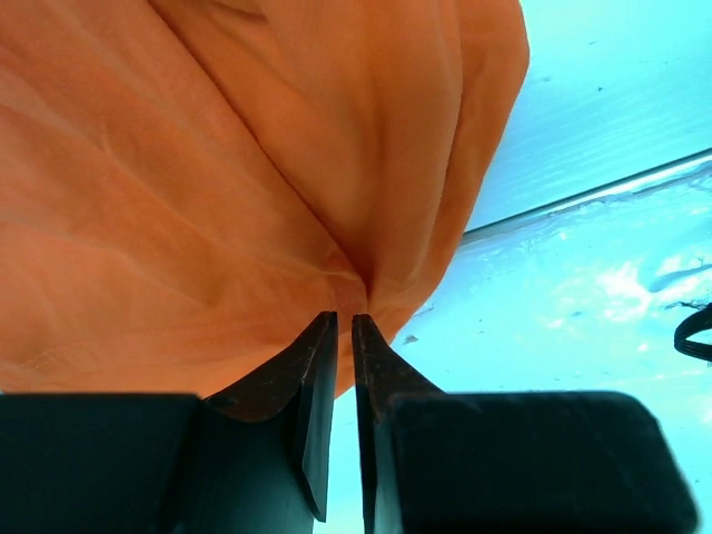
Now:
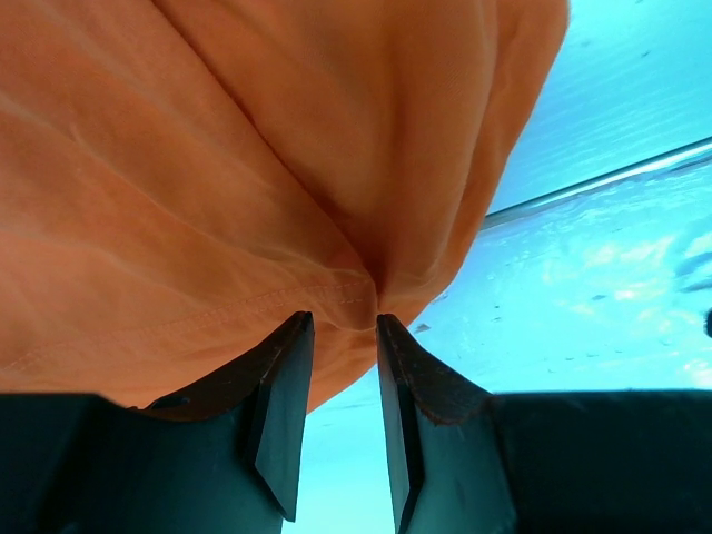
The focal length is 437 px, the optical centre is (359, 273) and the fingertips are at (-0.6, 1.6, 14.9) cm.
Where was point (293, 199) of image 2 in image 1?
[290, 208]
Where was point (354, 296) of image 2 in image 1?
[346, 299]
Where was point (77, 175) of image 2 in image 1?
[103, 182]
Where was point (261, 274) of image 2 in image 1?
[262, 278]
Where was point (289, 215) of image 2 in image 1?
[287, 222]
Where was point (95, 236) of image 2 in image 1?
[114, 238]
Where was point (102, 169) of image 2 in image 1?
[126, 178]
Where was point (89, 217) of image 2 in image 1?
[110, 220]
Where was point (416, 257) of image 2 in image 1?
[397, 264]
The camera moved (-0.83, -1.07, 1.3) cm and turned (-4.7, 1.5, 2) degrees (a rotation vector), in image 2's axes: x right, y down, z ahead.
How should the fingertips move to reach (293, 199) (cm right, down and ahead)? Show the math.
Match in image 1: (290, 208)
Lens distortion: small
Corrected for the turn = (290, 208) rotated by (4.7, -1.5, -2) degrees = (274, 173)
Disparity in y = 173 - 199 = -26 px
Pixels from centre = 173 - 273 = -100 px
Depth = (focal length * move down - pixels from centre * move ahead) / disparity = (437 * (-1.07) - (-100) * 1.3) / (-26) = (-467.59 - (-130)) / (-26) = -337.59 / (-26) = 13.0 cm
Right of the camera = (x - centre x) * depth / focal length = (293 - 359) * 13.0 / 437 = -2.0 cm
Down from the camera = (y - centre y) * depth / focal length = (199 - 273) * 13.0 / 437 = -2.2 cm
Offset = (right, down, depth) - fingertips = (-2.0, -2.2, 13.0) - (-0.6, 1.6, 14.9) = (-1.4, -3.8, -1.9) cm
If I closed now, would that point be between the fingertips? no
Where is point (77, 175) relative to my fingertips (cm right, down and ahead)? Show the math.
Match in image 1: (103, 182)
Lens distortion: small
Corrected for the turn = (103, 182) rotated by (4.7, -1.5, -2) degrees = (78, 152)
Disparity in y = 152 - 175 = -23 px
Pixels from centre = 152 - 273 = -121 px
Depth = (focal length * move down - pixels from centre * move ahead) / disparity = (437 * (-1.07) - (-121) * 1.3) / (-23) = (-467.59 - (-157.3)) / (-23) = -310.29 / (-23) = 13.5 cm
Right of the camera = (x - centre x) * depth / focal length = (77 - 359) * 13.5 / 437 = -8.7 cm
Down from the camera = (y - centre y) * depth / focal length = (175 - 273) * 13.5 / 437 = -3.0 cm
Offset = (right, down, depth) - fingertips = (-8.7, -3.0, 13.5) - (-0.6, 1.6, 14.9) = (-8.1, -4.6, -1.4) cm
If I closed now, would that point be between the fingertips? no
